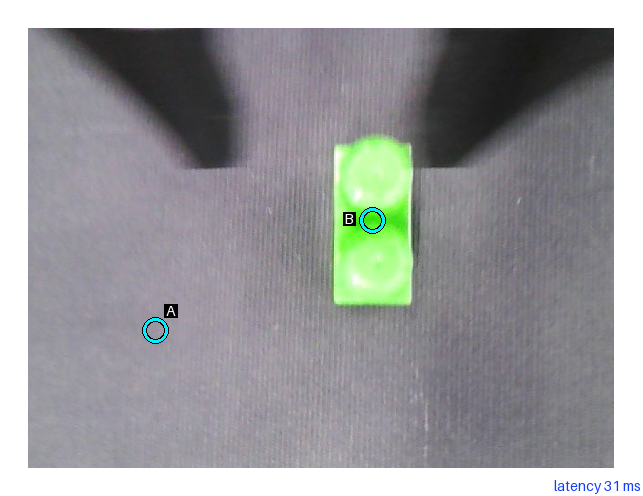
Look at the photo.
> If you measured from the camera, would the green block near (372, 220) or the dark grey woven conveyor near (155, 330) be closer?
The green block.
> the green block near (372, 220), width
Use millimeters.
30 millimeters.
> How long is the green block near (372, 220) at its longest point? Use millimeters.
64 millimeters.
